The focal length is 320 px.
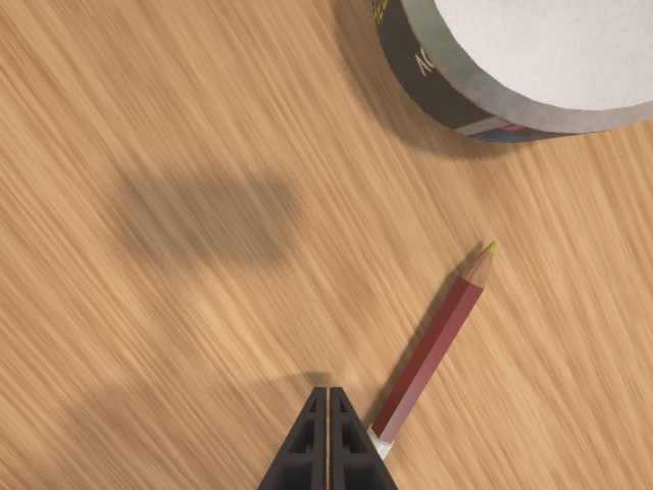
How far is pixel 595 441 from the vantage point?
125 mm

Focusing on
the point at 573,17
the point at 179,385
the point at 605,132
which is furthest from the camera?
the point at 179,385

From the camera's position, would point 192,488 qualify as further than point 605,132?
Yes

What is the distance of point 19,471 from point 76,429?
0.034 meters

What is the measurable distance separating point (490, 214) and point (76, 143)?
13.5 cm

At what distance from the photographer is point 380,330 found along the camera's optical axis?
4.55 inches

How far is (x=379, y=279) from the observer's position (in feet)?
0.365

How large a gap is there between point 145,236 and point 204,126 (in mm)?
42

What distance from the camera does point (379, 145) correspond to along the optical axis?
10.1 cm

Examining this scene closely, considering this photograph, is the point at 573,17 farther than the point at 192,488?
No

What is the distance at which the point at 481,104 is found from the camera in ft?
0.226

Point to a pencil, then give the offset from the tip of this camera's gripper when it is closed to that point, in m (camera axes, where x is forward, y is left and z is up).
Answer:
[431, 351], offset (-0.004, -0.034, 0.020)

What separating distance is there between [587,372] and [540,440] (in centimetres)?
3.3

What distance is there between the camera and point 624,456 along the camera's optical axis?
4.98 inches

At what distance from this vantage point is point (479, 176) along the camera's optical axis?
4.05 inches

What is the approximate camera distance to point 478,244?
108 mm

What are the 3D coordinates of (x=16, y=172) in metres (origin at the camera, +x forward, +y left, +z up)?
(0.105, 0.101, 0.024)

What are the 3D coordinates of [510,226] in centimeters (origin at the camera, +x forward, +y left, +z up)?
(10.6, -6.1, 0.6)
